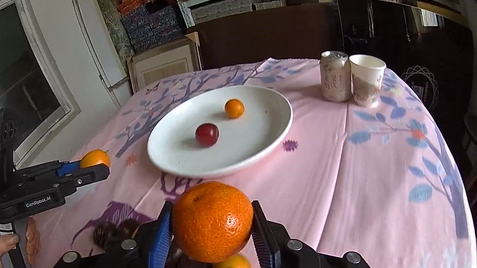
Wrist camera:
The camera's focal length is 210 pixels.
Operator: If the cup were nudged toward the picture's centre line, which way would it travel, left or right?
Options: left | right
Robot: left
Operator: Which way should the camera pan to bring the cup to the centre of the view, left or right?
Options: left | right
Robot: right
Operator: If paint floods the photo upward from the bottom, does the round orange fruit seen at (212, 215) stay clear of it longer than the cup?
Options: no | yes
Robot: no
